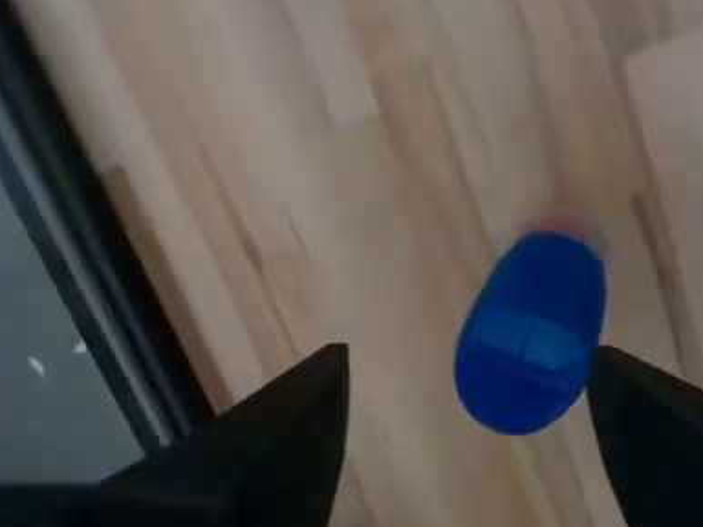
Does the bottle at (529, 332) lie left or right of the jaws?
Answer:
right
How far does the TCP still need to travel forward to reach the level of the bottle at (529, 332)?
Answer:
5.5 centimeters
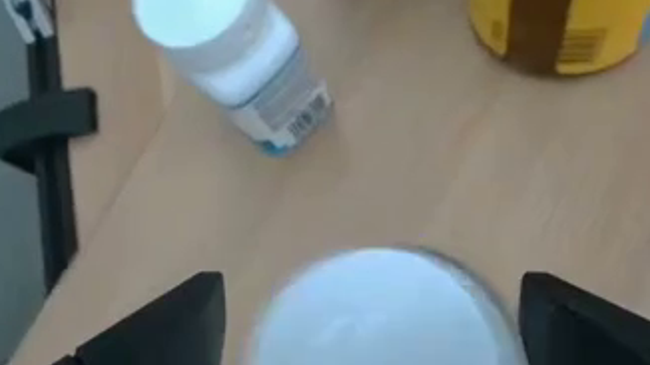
Does the small white bottle at (206, 10) lie left or right of the jaws?
Answer:
left
How far does the TCP still need to travel forward to reach the level of the small white bottle at (206, 10)?
Answer:
10.5 centimeters
